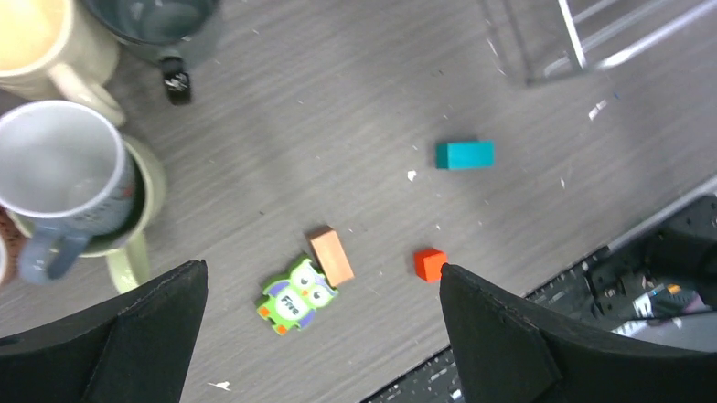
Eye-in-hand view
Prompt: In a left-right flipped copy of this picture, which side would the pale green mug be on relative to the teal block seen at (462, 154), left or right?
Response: right

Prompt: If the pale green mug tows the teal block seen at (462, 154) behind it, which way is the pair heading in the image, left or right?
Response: left

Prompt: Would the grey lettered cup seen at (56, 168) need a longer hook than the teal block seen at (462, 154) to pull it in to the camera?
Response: no

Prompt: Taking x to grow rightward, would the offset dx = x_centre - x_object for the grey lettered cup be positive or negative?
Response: positive

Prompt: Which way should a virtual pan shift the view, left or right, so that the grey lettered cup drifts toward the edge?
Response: right

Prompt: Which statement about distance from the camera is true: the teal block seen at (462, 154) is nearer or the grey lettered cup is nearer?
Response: the grey lettered cup is nearer

